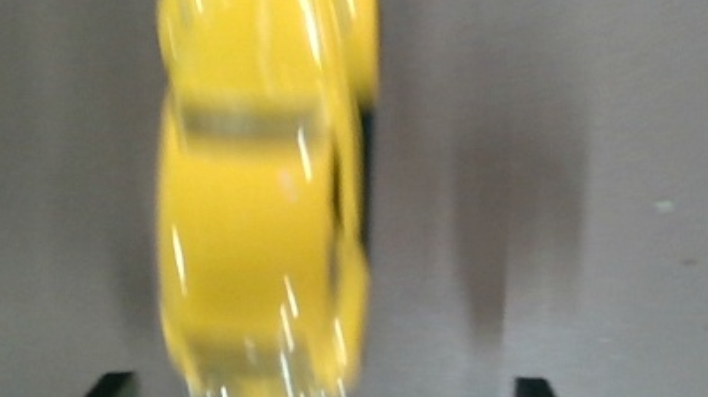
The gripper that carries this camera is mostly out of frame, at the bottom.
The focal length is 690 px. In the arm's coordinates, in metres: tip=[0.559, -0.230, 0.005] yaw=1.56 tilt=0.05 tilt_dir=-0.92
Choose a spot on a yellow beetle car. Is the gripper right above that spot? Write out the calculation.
Yellow beetle car: pixel (263, 11)
Spot straight below the gripper: (335, 375)
Error right in the picture ≈ -0.007 m
Error up in the picture ≈ 0.089 m
Picture right, in the arm's axes = (cos(yaw), sin(yaw)) = (cos(1.56), sin(1.56)) = (0.011, 1.000)
Picture up, in the arm's axes = (-sin(yaw), cos(yaw)) = (-1.000, 0.011)
Move = error right * picture right + error up * picture up = -0.007 * (0.011, 1.000) + 0.089 * (-1.000, 0.011) = (-0.089, -0.006) m
Target = tip + move = (0.559, -0.230) + (-0.089, -0.006) = (0.470, -0.236) m
Length of the move = sqrt((-0.089)^2 + (-0.006)^2) = 0.089 m
Lined up (within 0.02 m)? 0.089 >= 0.02, so no
